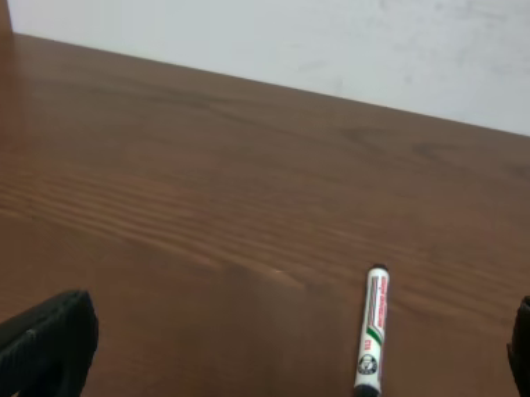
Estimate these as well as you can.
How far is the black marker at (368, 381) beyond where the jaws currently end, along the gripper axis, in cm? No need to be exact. Roughly 10 cm.
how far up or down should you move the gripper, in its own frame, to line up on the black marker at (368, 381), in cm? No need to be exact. 15 cm down.
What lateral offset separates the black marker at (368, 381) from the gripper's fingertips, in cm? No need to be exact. 4 cm right.
